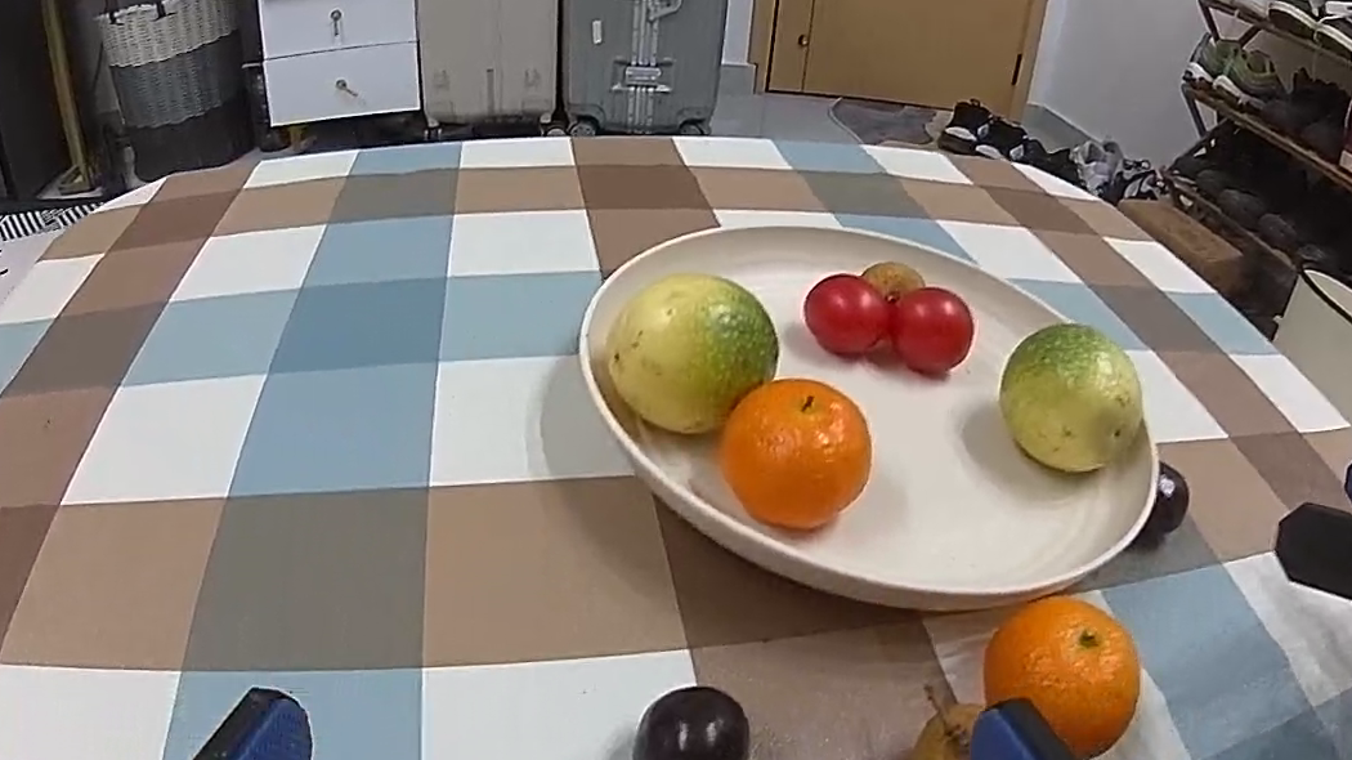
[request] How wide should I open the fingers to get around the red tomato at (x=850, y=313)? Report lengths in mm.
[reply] My estimate is 35 millimetres.
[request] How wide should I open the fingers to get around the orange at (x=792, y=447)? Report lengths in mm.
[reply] My estimate is 47 millimetres.
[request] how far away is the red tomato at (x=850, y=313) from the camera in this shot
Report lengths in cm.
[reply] Roughly 31.8 centimetres.
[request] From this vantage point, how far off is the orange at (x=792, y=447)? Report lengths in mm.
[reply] Somewhere near 236 millimetres.
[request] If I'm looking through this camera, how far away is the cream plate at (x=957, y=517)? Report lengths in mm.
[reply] 263 millimetres.
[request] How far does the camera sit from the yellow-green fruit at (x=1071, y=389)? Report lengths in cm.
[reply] About 25.6 centimetres.
